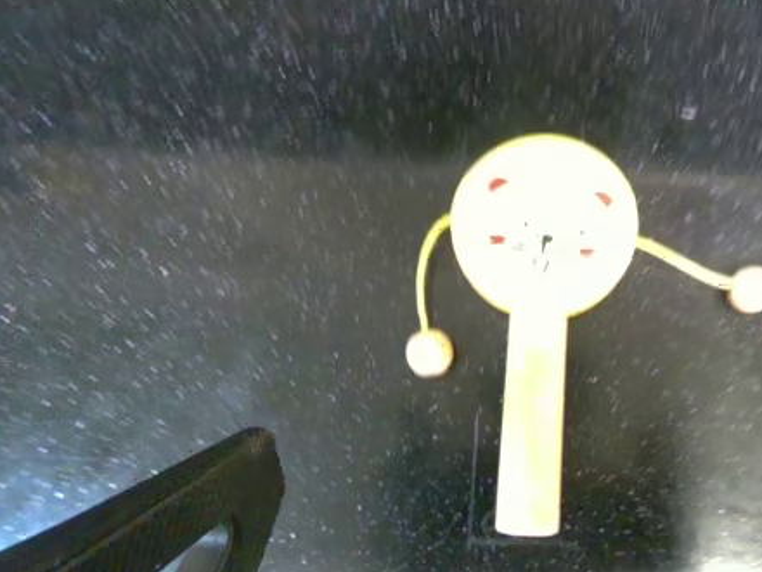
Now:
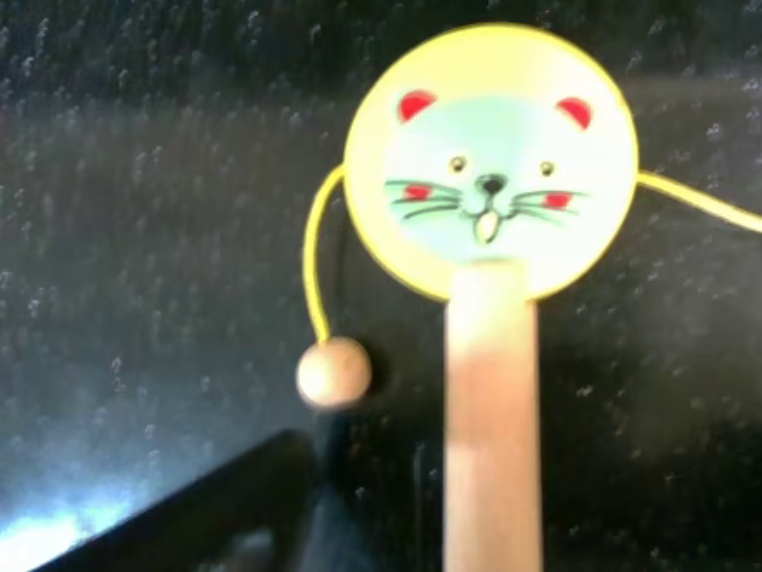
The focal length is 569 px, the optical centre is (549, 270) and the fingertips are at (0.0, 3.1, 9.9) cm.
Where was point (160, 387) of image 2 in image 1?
[302, 356]
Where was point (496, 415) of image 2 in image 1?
[540, 385]
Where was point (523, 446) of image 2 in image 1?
[555, 408]
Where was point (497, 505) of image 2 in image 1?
[538, 437]
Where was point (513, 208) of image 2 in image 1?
[557, 255]
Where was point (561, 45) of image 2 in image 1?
[595, 153]
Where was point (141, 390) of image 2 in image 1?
[288, 358]
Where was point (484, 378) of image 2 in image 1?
[534, 361]
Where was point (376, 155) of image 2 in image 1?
[471, 214]
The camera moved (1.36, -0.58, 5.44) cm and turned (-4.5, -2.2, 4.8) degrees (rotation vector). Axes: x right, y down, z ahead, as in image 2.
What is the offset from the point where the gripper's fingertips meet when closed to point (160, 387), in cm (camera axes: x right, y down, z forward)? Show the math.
Match in image 1: (302, 356)
Lens distortion: small
Without the rotation = (302, 356) rotated by (4.5, 2.2, -4.8) degrees = (336, 329)
Shift in x = 336 - 160 = 176 px
Pixels from centre = 336 - 549 = -213 px
Depth = (focal length × move right - pixels from centre × move ahead) / shift = (569 × 1.36 - (-213) × 5.44) / 176 = (773.84 - (-1158.72)) / 176 = 1932.56 / 176 = 11.0 cm
Right of the camera = (x - centre x) × depth / focal length = (160 - 549) × 11.0 / 569 = -7.5 cm
Down from the camera = (y - centre y) × depth / focal length = (387 - 270) × 11.0 / 569 = 2.3 cm
From the fingertips = (right, down, depth) - fingertips = (-7.5, 2.3, 11.0) - (0.0, 3.1, 9.9) = (-7.5, -0.8, 1.1) cm
Between the fingers? no
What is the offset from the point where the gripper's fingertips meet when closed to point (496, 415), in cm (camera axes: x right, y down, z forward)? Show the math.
Match in image 1: (540, 385)
Lens distortion: small
Without the rotation = (540, 385) rotated by (4.5, 2.2, -4.8) degrees = (569, 339)
Shift in y = 339 - 415 = -76 px
Pixels from centre = 339 - 270 = 69 px
Depth = (focal length × move down - pixels from centre × move ahead) / shift = (569 × (-0.58) - 69 × 5.44) / (-76) = (-330.02 - 375.36) / (-76) = -705.38 / (-76) = 9.3 cm
Right of the camera = (x - centre x) × depth / focal length = (496 - 549) × 9.3 / 569 = -0.9 cm
Down from the camera = (y - centre y) × depth / focal length = (415 - 270) × 9.3 / 569 = 2.4 cm
From the fingertips = (right, down, depth) - fingertips = (-0.9, 2.4, 9.3) - (0.0, 3.1, 9.9) = (-0.9, -0.7, -0.6) cm
Between the fingers? yes
